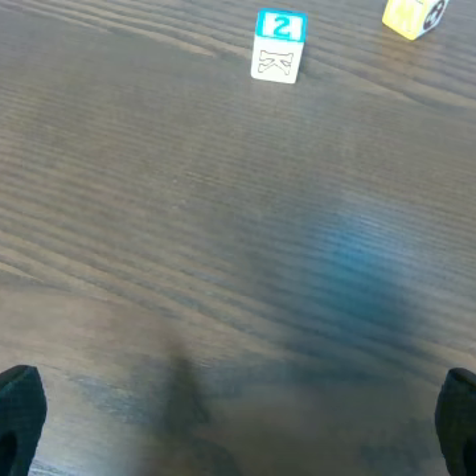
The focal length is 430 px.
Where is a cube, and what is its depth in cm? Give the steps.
Location: (399, 19)
Opposite edges: (382, 20), (439, 20)
Size in the image = 439 - 382 = 57 px
True size ~ 4.0 cm
Depth = focal length * true size / size in the image = 430 * 4.0 / 57 = 30.2 cm
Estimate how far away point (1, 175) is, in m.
0.227
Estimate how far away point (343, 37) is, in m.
0.305
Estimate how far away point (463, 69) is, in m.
0.296
